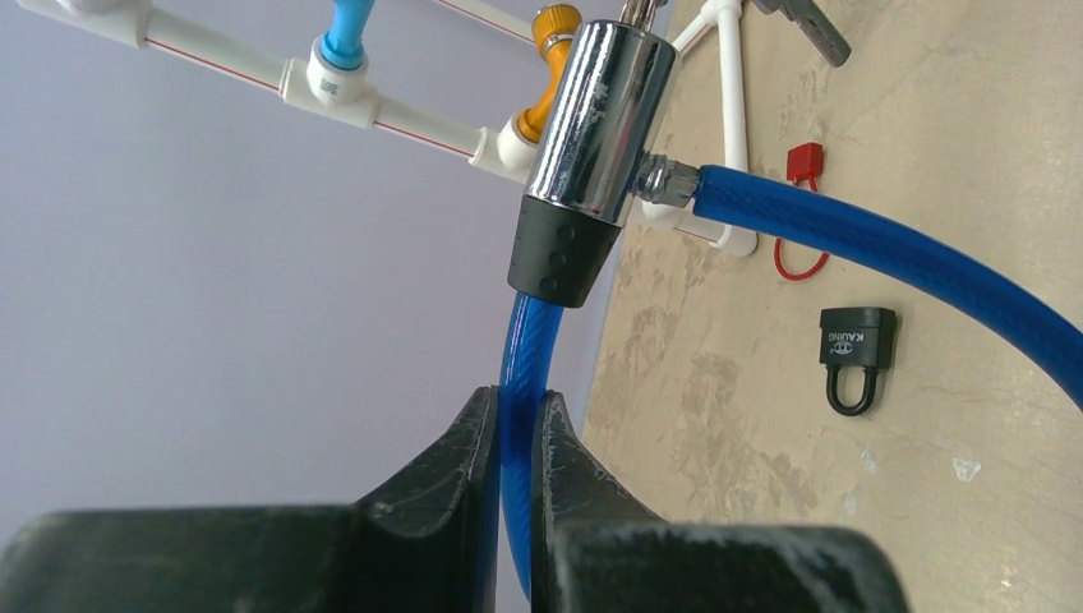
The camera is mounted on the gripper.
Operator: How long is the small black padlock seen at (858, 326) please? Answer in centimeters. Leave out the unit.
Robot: 8.5
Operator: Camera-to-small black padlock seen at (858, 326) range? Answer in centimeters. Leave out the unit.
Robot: 43.8
